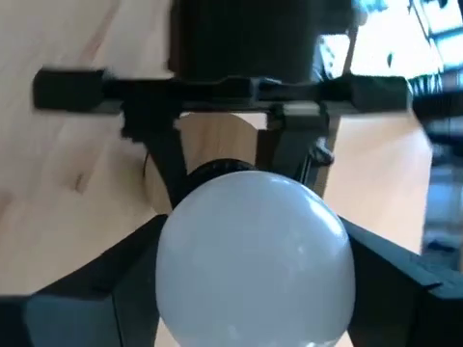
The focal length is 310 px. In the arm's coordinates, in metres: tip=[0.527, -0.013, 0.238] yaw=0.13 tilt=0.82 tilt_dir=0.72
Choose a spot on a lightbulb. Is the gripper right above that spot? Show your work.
Lightbulb: pixel (253, 254)
Going straight down, the gripper lands at: (56, 204)
Error right in the image: about -0.024 m (measured parallel to the ground, though from here the point appears right of the landing spot)
Error up in the image: about -0.003 m
Image right, in the arm's axes = (cos(yaw), sin(yaw)) = (cos(0.13), sin(0.13)) = (0.992, 0.130)
Image up, in the arm's axes = (-sin(yaw), cos(yaw)) = (-0.130, 0.992)
Move = error right * image right + error up * image up = -0.024 * (0.992, 0.130) + (-0.003) * (-0.130, 0.992) = (-0.023, -0.006) m
Target = tip + move = (0.527, -0.013) + (-0.023, -0.006) = (0.504, -0.019) m
Distance to move = sqrt((-0.023)^2 + (-0.006)^2) = 0.024 m
Lined up (within 0.02 m)? 0.024 >= 0.02, so no
